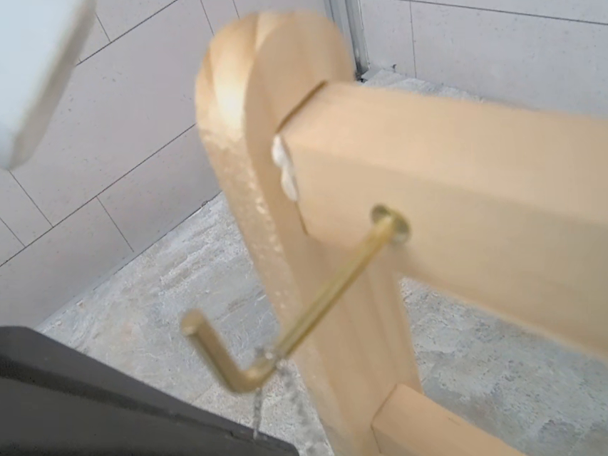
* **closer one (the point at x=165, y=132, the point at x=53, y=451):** The point at x=53, y=451
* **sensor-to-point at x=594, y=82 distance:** 47.9 cm
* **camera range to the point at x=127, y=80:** 53.2 cm
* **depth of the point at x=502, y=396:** 32.4 cm
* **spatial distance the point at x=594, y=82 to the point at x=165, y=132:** 44.2 cm
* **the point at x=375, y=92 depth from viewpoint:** 7.5 cm
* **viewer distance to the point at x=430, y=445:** 12.8 cm
